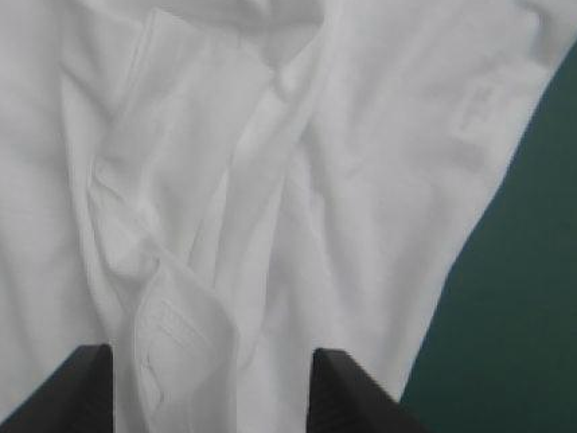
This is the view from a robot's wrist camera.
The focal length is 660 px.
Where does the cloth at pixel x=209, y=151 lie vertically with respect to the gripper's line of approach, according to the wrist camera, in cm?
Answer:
up 1.6 centimeters
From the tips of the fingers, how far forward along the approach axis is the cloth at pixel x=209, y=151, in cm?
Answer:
around 11.6 centimeters
